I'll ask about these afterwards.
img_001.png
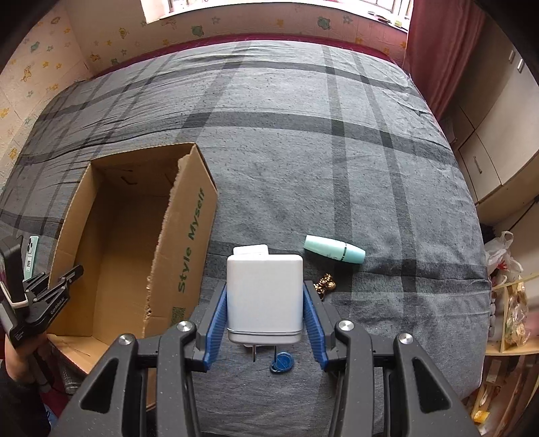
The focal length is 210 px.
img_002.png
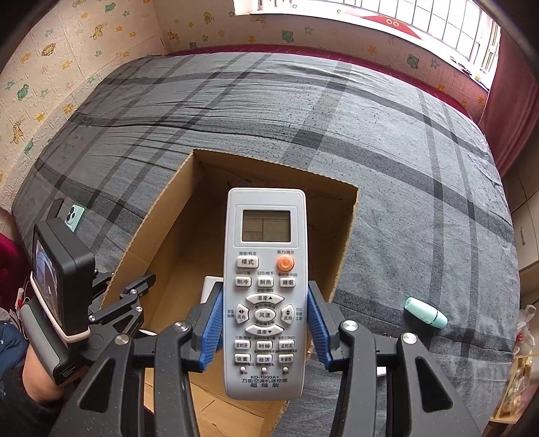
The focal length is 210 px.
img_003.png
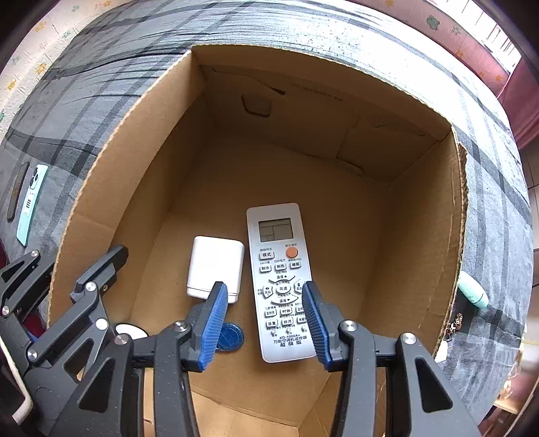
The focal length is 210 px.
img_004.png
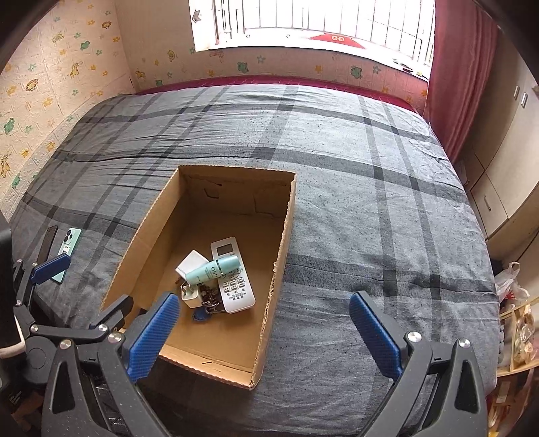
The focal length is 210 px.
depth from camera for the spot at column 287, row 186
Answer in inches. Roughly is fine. 13 in
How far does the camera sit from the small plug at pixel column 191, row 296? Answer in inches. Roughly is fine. 11 in
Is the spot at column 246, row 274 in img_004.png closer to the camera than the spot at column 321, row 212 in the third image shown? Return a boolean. False
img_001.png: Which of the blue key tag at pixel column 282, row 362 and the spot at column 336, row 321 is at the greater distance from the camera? The blue key tag at pixel column 282, row 362
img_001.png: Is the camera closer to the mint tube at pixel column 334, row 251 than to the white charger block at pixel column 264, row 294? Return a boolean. False
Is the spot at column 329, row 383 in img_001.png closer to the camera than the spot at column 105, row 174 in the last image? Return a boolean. True
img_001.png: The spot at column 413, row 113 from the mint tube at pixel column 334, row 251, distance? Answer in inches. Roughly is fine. 20 in
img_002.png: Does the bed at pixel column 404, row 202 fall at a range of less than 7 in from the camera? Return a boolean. False
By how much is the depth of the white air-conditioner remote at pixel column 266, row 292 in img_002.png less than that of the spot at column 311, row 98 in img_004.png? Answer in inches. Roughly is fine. 23 in
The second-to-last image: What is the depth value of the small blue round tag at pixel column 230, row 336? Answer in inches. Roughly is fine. 7 in
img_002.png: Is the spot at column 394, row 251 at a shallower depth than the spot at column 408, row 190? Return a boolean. True
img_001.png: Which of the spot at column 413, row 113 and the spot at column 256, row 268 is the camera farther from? The spot at column 413, row 113
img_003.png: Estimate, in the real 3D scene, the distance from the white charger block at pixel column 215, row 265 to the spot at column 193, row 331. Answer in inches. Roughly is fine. 3 in
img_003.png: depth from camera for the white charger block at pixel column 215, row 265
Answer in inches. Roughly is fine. 6 in
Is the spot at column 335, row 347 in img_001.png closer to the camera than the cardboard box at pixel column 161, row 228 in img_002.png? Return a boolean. True
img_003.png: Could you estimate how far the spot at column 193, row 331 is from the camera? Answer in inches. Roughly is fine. 3 in
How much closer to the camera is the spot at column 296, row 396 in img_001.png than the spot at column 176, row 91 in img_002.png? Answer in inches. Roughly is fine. 14 in
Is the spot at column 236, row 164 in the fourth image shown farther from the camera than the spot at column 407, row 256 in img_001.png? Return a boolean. True
